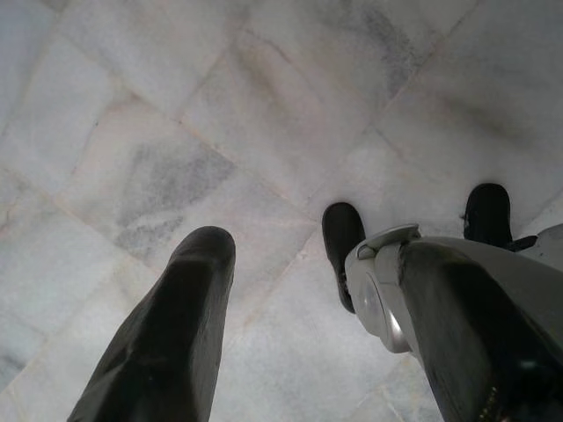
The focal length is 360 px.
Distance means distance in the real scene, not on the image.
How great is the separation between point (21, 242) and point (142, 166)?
27.9 centimetres

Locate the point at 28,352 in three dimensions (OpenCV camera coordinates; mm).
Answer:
(-496, 274, 690)

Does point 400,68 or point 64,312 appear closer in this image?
point 400,68

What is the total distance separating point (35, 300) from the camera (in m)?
0.68

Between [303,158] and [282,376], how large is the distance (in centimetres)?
40.1

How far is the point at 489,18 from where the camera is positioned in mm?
589

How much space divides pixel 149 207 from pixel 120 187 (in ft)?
0.21

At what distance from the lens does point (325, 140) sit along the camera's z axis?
62.2cm

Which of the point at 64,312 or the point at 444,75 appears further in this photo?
the point at 64,312

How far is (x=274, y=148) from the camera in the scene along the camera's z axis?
2.064 feet

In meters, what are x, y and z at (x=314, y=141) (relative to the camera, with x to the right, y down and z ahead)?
(0.052, -0.121, 0.624)

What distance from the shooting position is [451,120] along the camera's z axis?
60.5 centimetres

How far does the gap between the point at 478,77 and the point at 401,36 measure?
147mm

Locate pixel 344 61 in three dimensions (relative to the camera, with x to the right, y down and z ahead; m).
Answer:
(0.101, -0.255, 0.609)

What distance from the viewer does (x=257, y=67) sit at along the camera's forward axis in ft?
2.03

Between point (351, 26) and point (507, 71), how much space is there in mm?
270

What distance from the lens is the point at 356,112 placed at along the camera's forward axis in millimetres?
615

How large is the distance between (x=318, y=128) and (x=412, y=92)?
17.0 centimetres

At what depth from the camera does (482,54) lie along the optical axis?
59.4cm

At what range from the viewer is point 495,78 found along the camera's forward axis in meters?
0.59
